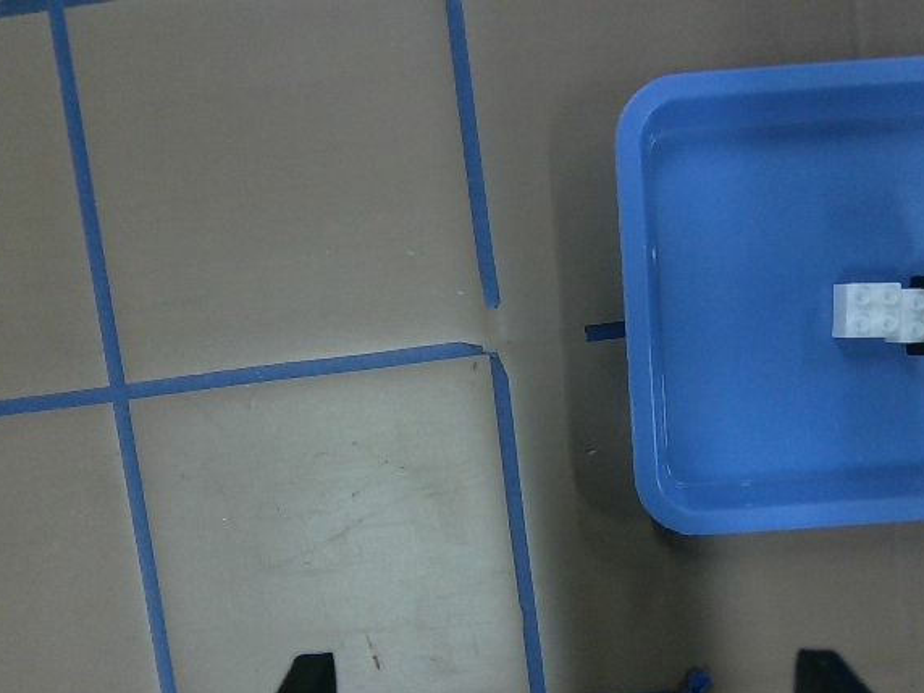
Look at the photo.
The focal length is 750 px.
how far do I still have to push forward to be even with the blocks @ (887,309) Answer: About 0.289 m along the axis.
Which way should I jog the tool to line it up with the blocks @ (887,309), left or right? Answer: Easy: right.
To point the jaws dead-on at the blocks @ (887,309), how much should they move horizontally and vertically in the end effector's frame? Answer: You'd move 0.209 m right and 0.075 m up.
